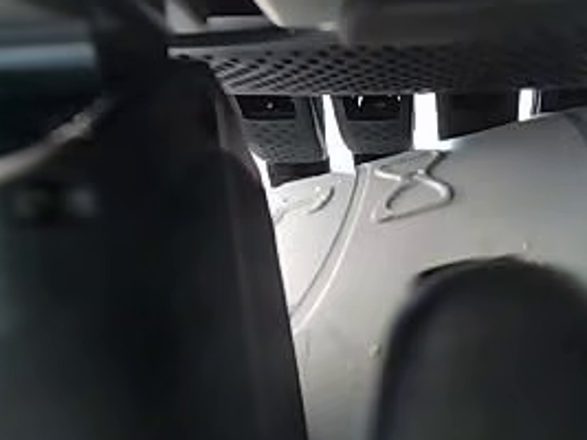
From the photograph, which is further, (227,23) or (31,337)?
(227,23)

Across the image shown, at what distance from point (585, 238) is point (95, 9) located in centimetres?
5.7

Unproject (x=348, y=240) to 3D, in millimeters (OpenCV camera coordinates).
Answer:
(7, 3, 89)

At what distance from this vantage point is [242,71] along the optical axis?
3.37 inches

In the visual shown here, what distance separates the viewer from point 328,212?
3.67 inches

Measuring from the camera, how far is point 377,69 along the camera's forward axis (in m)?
0.080

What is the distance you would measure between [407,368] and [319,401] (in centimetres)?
3.2

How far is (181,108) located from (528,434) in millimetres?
39

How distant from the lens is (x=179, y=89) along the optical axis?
0.198 feet

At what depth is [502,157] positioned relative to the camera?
88mm

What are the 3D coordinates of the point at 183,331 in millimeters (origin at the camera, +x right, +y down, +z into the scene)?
(-9, 9, 55)

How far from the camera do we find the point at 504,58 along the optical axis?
0.073 meters

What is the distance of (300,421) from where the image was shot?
0.228ft

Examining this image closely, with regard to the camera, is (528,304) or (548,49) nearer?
(528,304)

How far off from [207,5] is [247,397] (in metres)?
0.039

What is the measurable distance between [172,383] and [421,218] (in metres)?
0.044

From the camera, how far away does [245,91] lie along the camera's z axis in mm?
93

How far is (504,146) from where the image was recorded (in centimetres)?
8.9

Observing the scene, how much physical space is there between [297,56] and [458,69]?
0.062 ft

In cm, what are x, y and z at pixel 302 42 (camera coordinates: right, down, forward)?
(0.1, -1.9, 7.6)

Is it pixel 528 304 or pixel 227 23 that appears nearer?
pixel 528 304
